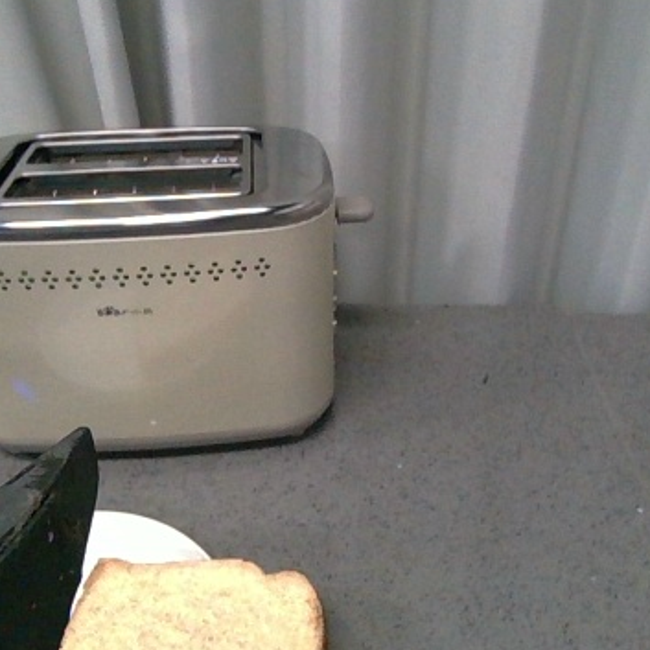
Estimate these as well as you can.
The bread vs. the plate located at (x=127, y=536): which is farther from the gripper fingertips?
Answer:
the plate
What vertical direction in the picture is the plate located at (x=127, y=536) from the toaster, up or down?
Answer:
down
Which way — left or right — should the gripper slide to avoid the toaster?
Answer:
right
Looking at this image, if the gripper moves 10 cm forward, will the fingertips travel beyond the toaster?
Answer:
no
